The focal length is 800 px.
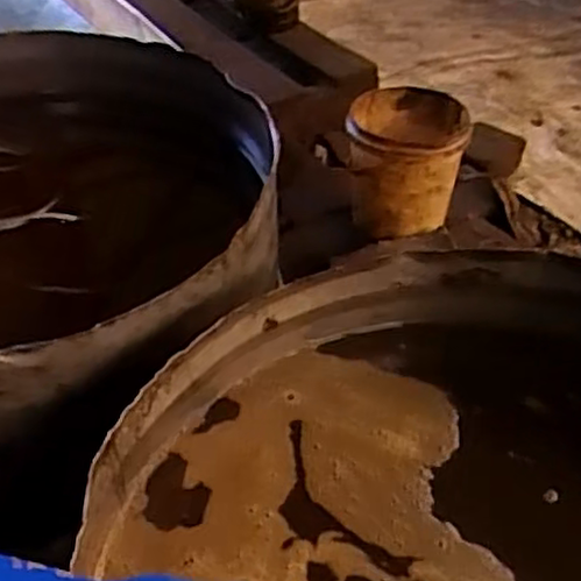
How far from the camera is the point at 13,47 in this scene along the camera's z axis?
3.122ft

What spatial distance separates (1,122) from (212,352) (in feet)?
1.828

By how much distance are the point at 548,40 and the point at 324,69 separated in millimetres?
441

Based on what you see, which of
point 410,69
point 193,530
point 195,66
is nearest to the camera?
point 193,530

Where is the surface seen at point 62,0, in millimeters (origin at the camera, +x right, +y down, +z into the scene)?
(-394, -497, 1413)

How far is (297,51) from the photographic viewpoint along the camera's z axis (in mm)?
1329

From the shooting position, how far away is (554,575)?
1.651ft

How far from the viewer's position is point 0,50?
3.102ft

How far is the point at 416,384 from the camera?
621mm

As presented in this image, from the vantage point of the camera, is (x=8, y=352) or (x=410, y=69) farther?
(x=410, y=69)

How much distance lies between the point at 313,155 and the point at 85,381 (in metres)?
0.719

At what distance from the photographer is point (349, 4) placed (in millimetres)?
1576

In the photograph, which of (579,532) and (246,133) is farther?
(246,133)

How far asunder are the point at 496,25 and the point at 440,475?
44.00 inches

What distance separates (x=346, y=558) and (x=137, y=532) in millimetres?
139

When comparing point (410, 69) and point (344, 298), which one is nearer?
point (344, 298)

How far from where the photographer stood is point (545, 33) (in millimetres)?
1448

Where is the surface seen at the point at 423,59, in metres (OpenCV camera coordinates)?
(0.226, -0.392, 1.410)

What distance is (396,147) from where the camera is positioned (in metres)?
0.965

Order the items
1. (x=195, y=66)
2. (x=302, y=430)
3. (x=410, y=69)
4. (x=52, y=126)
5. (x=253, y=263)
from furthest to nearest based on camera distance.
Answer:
(x=410, y=69), (x=52, y=126), (x=195, y=66), (x=253, y=263), (x=302, y=430)

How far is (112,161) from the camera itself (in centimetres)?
103.1

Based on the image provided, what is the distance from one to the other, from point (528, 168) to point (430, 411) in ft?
2.378

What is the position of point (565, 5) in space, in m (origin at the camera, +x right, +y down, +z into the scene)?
(0.493, -0.510, 1.495)
